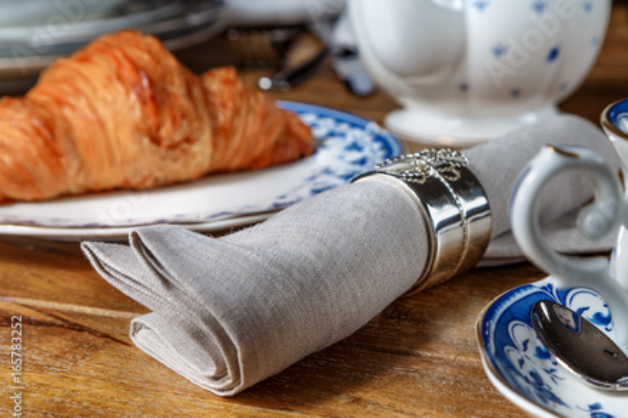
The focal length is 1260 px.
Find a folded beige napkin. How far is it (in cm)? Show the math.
Pixel: (315, 266)
Opposite edges: (130, 331), (615, 159)
Apparent span = √((615 − 130)² + (331 − 159)²) = 515 px
Real span ≈ 15.5 cm
Depth = focal length × real span / apparent span = 1260 × 15.5 / 515 = 37.9 cm
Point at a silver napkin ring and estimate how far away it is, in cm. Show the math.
Pixel: (442, 209)
Opposite edges: (419, 152), (467, 269)
Apparent span = √((467 − 419)² + (269 − 152)²) = 126 px
Real span ≈ 4.2 cm
Depth = focal length × real span / apparent span = 1260 × 4.2 / 126 = 42.0 cm
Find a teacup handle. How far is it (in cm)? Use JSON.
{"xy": [587, 224], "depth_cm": 32.6}
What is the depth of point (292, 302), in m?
0.369
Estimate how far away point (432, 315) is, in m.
0.418
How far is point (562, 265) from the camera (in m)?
0.329
